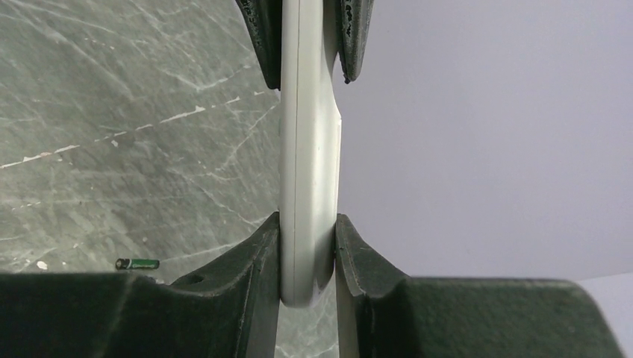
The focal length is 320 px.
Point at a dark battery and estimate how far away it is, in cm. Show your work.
Pixel: (141, 265)
Endpoints: (115, 264), (159, 264)
Apparent span = 159 − 115 = 44 px
Real span ≈ 4.3 cm
Distance = focal length × real span ÷ apparent span = 320 × 4.3 ÷ 44 = 31.3 cm
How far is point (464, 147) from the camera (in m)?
0.691
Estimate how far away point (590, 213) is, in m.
0.662
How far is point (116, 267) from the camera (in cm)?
31.5
